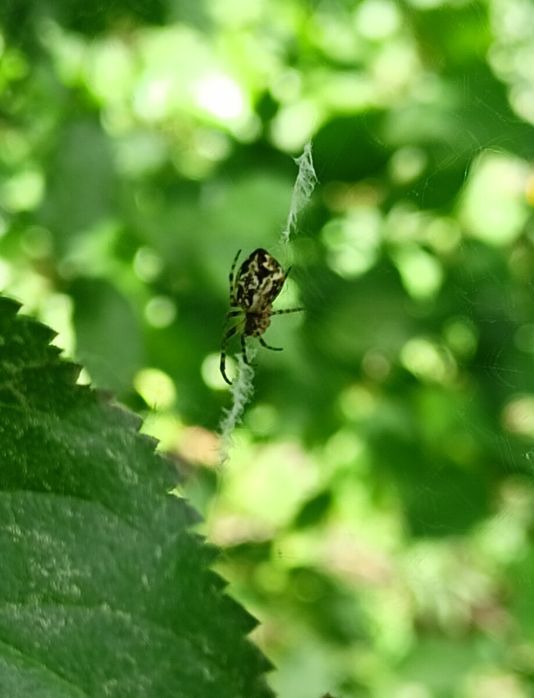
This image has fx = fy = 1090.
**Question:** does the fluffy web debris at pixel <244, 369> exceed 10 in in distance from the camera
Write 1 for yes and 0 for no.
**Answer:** 0

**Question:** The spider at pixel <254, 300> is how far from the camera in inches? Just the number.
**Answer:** 4.5

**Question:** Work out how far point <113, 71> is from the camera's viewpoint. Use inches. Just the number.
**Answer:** 6.1

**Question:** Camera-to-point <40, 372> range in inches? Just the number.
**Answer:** 3.2

